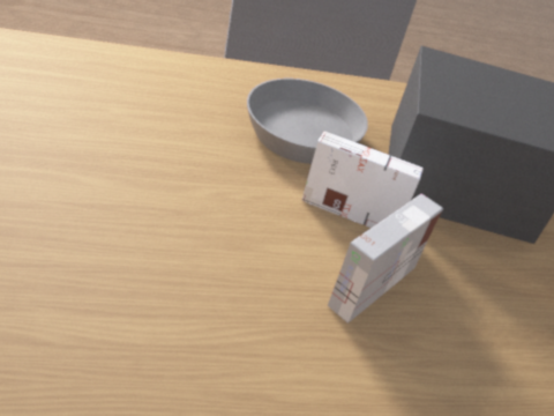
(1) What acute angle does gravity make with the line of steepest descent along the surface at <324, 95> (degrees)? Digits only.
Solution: 21
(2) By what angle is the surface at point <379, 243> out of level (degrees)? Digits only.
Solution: 0
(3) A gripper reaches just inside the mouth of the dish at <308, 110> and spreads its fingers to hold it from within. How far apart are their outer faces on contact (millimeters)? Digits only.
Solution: 119
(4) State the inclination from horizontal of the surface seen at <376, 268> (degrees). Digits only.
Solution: 89
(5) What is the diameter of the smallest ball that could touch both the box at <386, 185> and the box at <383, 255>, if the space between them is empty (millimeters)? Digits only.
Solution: 21
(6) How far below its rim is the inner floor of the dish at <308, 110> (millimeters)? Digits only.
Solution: 21
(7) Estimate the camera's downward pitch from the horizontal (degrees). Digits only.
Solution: 40
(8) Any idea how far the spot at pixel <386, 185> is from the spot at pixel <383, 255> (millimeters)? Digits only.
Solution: 102
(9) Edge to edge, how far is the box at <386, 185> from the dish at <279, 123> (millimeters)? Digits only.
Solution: 29
